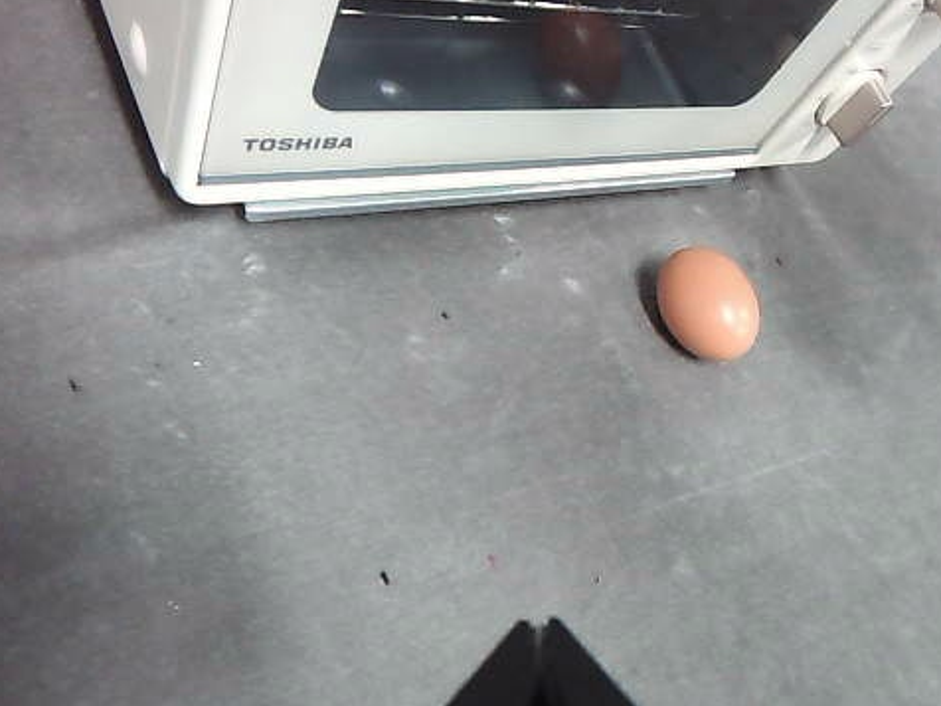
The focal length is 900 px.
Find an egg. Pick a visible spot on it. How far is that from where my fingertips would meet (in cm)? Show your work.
Where the fingertips would meet: at (548, 643), depth ~ 12.3 cm
Egg: at (708, 303), depth ~ 42.5 cm
Ahead = object depth - fingertip depth = 42.5 - 12.3 = 30.2 cm
Right of the fingertips ~ 7.8 cm
Down from the fingertips ~ -8.9 cm
Distance = sqrt(ahead**2 + right**2 + down**2) = sqrt(30.2**2 + 7.8**2 + (-8.9)**2) = 32.4 cm
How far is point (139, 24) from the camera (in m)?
0.307
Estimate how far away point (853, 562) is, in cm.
42.8
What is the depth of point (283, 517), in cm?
31.8
